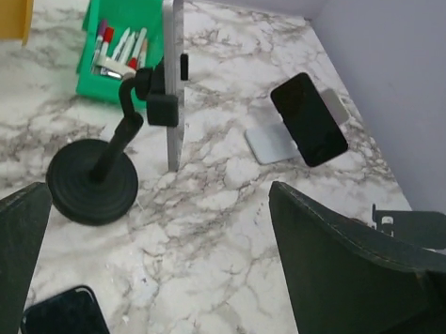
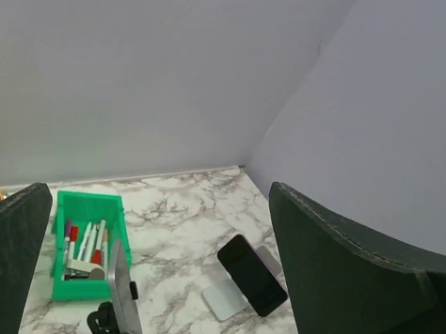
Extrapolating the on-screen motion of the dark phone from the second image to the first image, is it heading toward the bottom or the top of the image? the top
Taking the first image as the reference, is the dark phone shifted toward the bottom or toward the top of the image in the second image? toward the bottom
